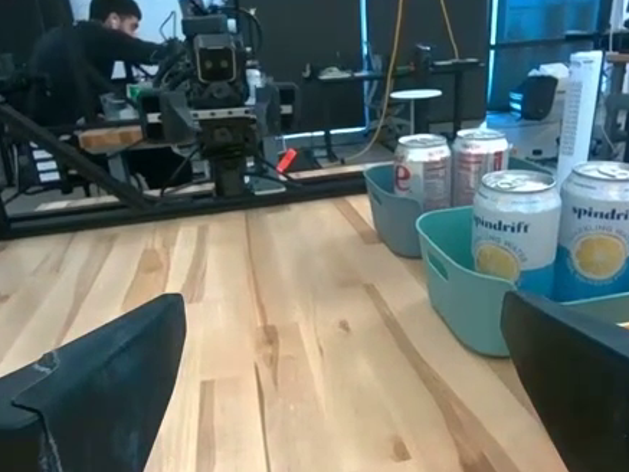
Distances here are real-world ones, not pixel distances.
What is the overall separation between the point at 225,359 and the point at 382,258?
0.769 ft

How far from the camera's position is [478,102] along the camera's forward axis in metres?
4.196

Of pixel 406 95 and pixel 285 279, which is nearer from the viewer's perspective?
pixel 285 279

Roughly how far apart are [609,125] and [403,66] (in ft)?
5.326

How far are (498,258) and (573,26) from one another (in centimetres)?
478.3

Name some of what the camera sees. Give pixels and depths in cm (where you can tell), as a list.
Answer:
- person (100, 61)
- silver cans (602, 233): 36.3 cm

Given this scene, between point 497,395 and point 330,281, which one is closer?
point 497,395

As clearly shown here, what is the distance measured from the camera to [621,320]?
0.351 meters

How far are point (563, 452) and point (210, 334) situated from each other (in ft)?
1.223

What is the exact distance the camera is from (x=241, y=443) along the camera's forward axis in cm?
30.6

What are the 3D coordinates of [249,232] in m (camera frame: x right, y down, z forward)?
(-0.091, -0.005, 0.660)

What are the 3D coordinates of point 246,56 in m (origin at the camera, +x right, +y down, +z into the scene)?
(-0.082, -0.216, 0.564)

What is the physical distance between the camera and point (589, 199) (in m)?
0.361

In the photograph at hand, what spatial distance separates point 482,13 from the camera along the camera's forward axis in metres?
3.976

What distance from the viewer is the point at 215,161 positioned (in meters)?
0.731

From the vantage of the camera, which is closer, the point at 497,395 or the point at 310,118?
the point at 497,395

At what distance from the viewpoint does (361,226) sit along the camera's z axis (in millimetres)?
644

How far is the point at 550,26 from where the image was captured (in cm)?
418.7
